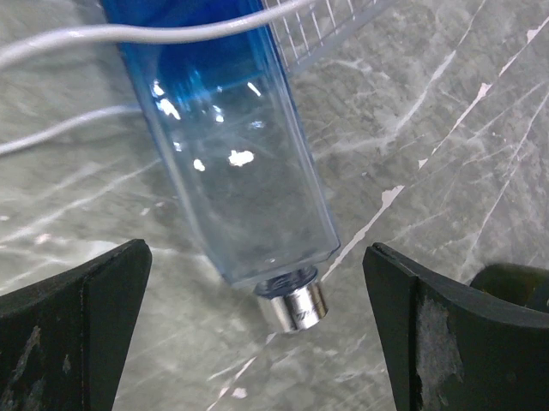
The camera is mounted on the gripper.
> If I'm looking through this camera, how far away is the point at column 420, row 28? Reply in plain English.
Seen from the camera, the point at column 420, row 28 lies at a depth of 0.268 m.
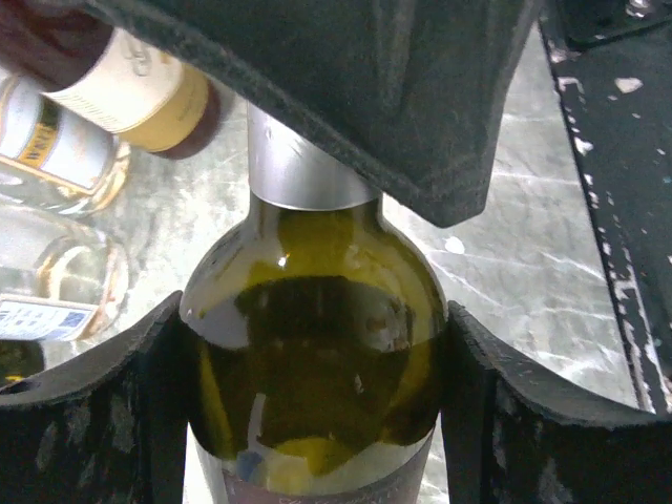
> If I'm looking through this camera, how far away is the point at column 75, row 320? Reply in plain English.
Seen from the camera, the point at column 75, row 320 lies at a depth of 0.312 m.
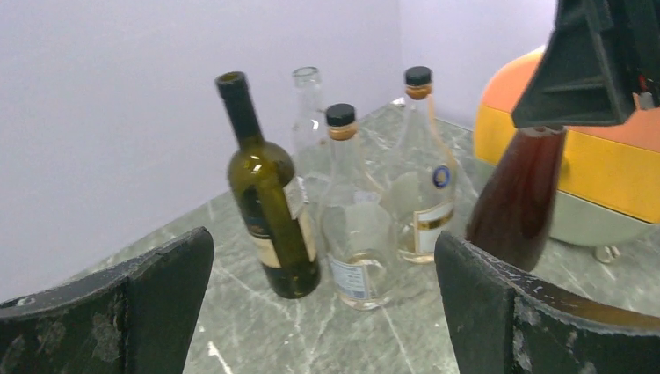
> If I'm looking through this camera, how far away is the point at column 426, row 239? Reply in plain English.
Seen from the camera, the point at column 426, row 239 lies at a depth of 0.479 m.
